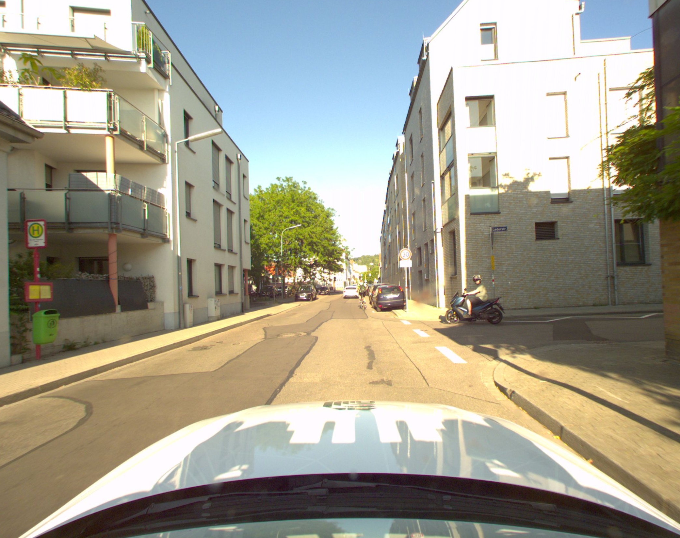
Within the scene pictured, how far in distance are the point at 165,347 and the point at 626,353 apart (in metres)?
10.2

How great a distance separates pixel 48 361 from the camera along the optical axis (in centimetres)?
622

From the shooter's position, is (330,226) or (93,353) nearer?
(93,353)

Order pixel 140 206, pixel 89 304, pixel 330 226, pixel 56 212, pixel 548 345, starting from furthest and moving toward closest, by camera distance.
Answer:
pixel 330 226 > pixel 140 206 > pixel 56 212 > pixel 89 304 > pixel 548 345

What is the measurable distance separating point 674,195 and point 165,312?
13.5 m

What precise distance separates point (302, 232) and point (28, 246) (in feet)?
106

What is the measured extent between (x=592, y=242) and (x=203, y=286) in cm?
1734

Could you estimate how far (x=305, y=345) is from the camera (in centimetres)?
744

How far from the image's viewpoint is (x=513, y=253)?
1401cm

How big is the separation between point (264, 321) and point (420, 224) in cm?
1291

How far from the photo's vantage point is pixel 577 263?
1376 centimetres

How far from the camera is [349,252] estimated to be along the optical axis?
48.6 metres

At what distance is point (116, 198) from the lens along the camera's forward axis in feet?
32.1

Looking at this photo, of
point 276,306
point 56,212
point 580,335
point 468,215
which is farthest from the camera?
point 276,306

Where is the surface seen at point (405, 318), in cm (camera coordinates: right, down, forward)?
(289, 217, 1395)

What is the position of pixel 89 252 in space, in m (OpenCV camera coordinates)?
(-9.01, -0.56, 11.57)

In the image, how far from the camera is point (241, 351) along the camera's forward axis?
717 centimetres

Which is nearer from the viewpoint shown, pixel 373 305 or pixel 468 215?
pixel 468 215

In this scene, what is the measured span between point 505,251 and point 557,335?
6.96m

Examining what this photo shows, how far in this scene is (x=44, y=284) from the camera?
724cm

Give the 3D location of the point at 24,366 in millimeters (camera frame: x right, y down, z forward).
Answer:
(-5802, 1765, 5850)

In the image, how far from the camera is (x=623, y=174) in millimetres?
5871

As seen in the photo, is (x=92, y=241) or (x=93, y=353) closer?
(x=93, y=353)
